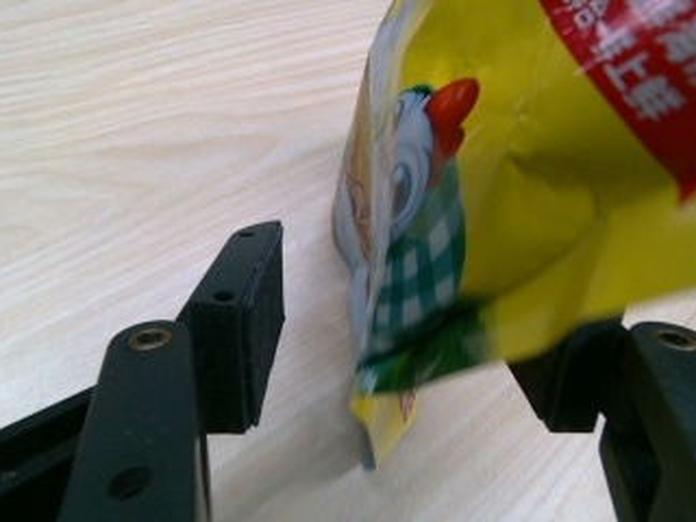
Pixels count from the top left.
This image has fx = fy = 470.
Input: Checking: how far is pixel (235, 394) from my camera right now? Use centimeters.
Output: 8.1
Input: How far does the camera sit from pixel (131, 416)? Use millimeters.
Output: 58
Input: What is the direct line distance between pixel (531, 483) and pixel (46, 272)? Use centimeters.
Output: 15.9
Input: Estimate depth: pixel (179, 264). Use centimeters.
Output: 15.5
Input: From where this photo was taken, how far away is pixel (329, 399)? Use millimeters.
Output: 141
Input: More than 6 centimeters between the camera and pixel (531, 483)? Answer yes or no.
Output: yes
